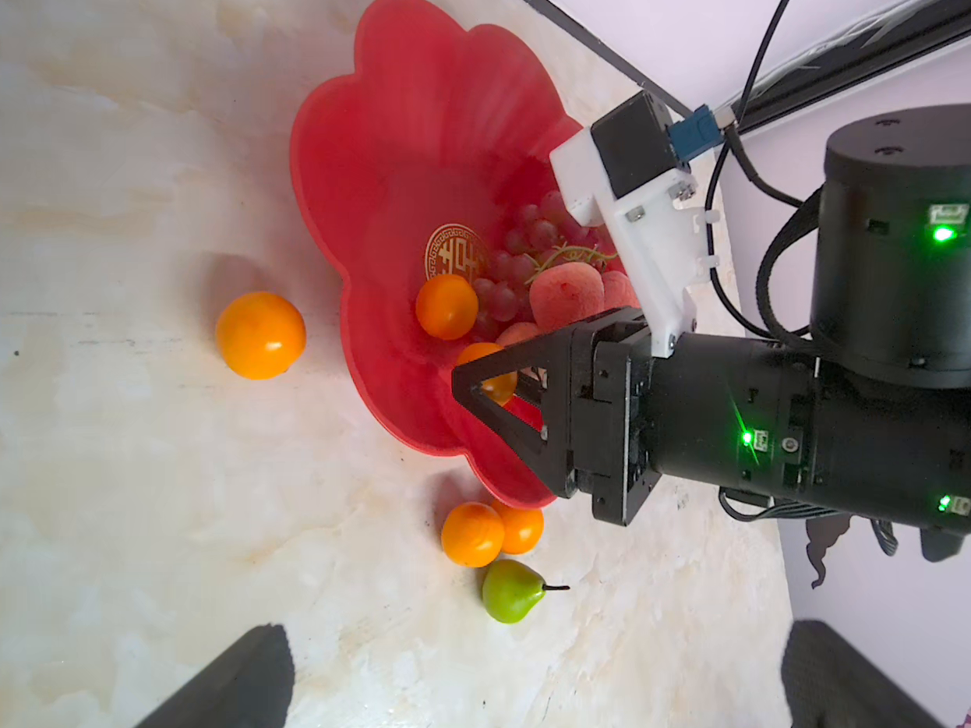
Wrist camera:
Question: Turning the photo upside down by flipping it top to bottom, on which side would the orange ball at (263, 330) appear, right or left?
Answer: left

Question: Measured horizontally, which side edge of the photo is a longer distance from the orange ball: left or right?
Answer: right

